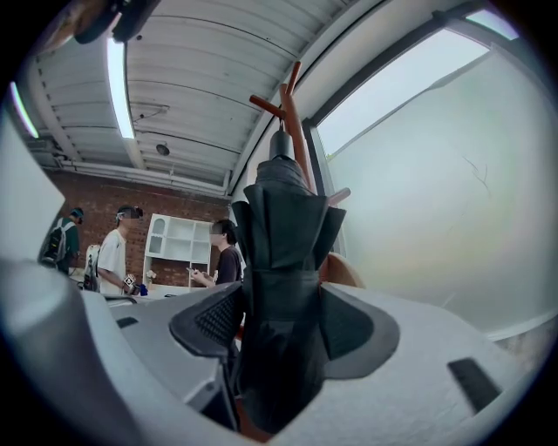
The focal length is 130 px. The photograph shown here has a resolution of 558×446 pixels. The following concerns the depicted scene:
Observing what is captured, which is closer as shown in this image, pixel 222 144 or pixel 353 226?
pixel 353 226

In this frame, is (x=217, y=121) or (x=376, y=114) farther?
(x=217, y=121)

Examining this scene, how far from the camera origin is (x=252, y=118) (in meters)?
1.374

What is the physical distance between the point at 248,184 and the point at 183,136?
1226 millimetres

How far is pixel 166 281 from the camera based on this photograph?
1588 millimetres

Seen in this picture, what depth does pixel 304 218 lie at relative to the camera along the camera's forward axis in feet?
0.275

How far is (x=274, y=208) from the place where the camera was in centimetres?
8.7

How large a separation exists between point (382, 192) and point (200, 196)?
2.725 m

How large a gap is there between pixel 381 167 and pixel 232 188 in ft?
7.924

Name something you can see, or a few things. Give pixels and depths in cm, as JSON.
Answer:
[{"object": "folded black umbrella", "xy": [283, 229], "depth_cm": 8.5}, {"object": "coat stand", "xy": [293, 127], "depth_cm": 20.5}]

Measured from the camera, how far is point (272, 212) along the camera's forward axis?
0.286 ft

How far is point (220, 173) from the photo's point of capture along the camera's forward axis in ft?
7.659

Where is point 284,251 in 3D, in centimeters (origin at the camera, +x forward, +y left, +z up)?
(8.5, -0.3, -2.1)

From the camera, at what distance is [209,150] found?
176.7 cm

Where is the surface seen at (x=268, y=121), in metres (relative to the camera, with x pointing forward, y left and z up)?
(1.250, 0.129, 1.073)

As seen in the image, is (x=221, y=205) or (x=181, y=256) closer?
(x=181, y=256)

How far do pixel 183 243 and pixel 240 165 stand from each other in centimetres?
150.1

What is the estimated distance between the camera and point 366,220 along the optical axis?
0.684 m
